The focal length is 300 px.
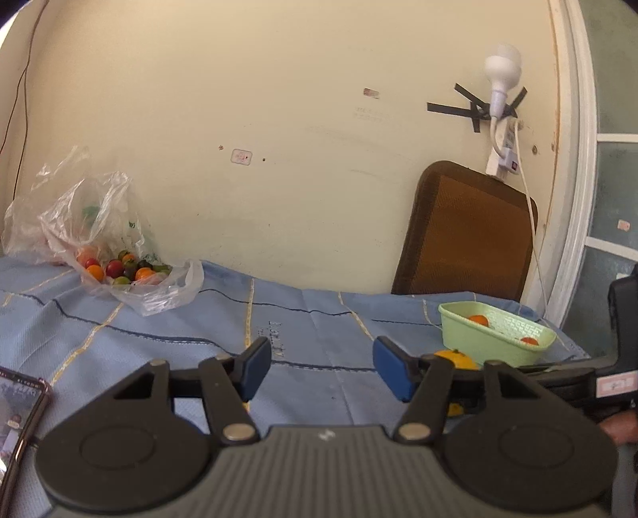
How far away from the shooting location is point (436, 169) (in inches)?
20.24

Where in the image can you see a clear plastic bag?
[100, 243]

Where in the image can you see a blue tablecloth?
(311, 319)

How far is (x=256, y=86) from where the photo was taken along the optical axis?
17.25 inches

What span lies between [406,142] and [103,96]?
0.607m

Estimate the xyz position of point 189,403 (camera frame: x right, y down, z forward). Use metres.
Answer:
(-0.093, 0.087, 0.173)

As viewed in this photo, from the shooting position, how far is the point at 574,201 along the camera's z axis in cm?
57.8

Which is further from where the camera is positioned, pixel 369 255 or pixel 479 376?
pixel 369 255

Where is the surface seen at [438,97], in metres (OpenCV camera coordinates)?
(0.231, -0.367, 0.504)

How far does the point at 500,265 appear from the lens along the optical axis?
24.36 inches

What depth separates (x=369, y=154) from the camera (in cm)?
51.2

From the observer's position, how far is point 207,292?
0.407 meters

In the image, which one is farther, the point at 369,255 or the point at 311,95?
the point at 369,255

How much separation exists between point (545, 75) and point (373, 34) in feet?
1.829

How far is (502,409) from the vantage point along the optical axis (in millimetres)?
61

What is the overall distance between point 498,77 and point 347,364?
1.907ft

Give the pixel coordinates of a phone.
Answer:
(20,414)

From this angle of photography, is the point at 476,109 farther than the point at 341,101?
Yes

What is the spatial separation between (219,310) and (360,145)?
374mm

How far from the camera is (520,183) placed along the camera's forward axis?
0.592 m
